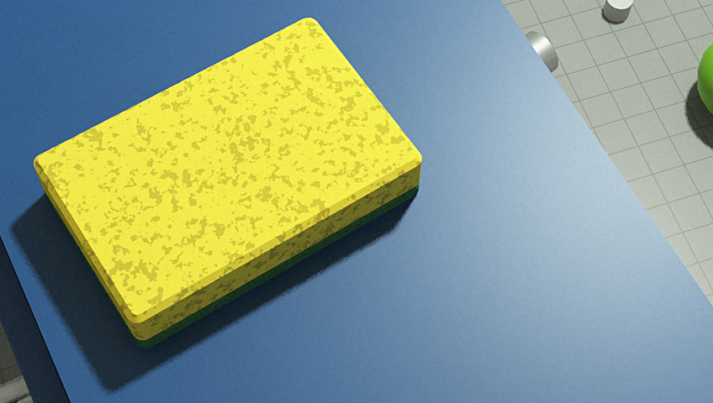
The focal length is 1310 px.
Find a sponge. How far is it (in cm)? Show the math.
Location: (228, 179)
Edge pixels: (84, 257), (371, 92)
Apparent size = √((371 - 84)² + (257 - 92)²) = 331 px
Real size ≈ 11.4 cm
Distance = focal length × real size / apparent size = 1310 × 11.4 / 331 = 45.1 cm
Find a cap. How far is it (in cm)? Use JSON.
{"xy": [617, 9], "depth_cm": 95.5}
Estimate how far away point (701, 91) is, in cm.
90.3
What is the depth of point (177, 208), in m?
0.439
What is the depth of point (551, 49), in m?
0.919
